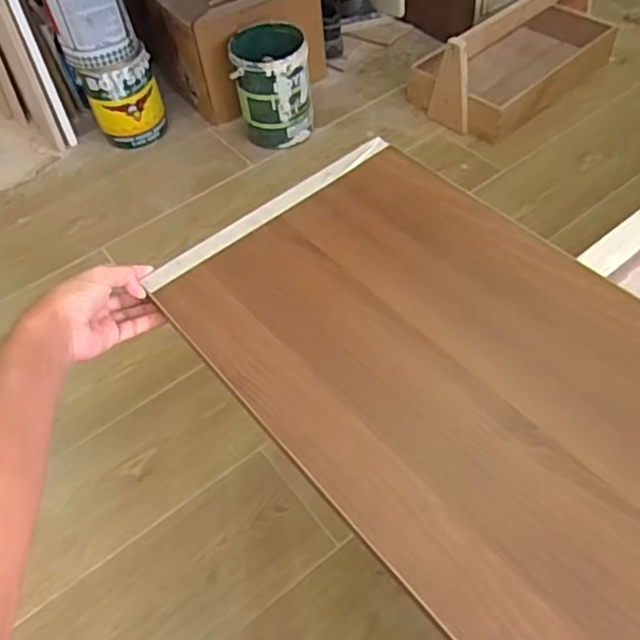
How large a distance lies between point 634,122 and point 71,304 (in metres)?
1.221

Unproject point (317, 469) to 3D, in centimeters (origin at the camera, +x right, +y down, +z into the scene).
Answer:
(-0.2, 12.0, 48.1)

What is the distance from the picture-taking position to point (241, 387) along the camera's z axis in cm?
53.2

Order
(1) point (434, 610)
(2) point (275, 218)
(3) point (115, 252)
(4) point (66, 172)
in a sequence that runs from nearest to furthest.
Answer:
(1) point (434, 610) < (2) point (275, 218) < (3) point (115, 252) < (4) point (66, 172)

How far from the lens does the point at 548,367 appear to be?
0.513 m

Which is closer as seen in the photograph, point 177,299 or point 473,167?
point 177,299

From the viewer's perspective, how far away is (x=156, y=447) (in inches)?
38.05

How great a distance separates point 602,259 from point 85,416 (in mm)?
816

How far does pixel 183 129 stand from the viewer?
1.434m

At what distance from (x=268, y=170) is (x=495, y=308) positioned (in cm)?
87.1

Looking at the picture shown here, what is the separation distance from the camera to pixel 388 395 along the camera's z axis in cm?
51.7

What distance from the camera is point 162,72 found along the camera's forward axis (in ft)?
4.896

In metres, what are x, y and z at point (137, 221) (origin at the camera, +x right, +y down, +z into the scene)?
(-0.386, -0.208, 1.273)

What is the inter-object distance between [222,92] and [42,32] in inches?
15.25

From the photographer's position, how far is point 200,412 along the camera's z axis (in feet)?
3.275

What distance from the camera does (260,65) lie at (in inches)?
47.23

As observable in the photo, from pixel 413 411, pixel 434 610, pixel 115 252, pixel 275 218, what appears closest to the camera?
pixel 434 610

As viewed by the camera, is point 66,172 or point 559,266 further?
point 66,172

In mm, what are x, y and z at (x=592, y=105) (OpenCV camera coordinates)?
(591, -466, 1309)

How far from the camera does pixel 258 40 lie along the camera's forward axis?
1.272m

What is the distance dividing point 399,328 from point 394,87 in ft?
3.406

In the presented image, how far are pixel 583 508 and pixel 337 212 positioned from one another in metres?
0.377

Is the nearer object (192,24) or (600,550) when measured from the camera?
(600,550)
